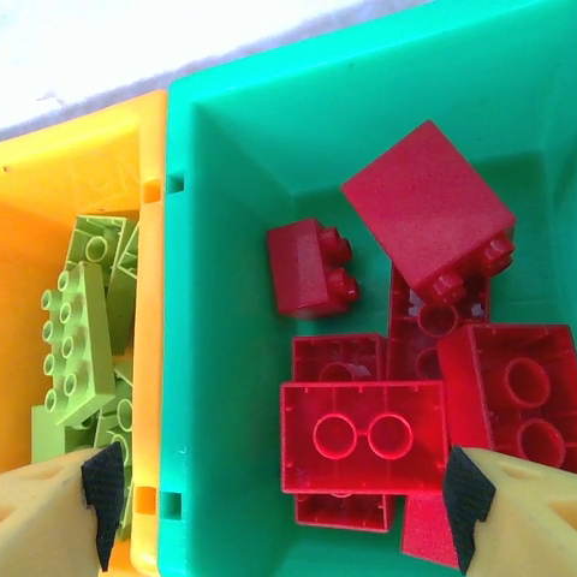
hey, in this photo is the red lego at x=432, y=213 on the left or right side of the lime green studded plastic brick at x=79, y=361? right
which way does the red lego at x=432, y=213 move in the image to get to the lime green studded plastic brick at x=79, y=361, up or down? down
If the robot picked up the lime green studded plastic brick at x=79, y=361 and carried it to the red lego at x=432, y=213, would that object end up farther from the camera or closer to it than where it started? closer
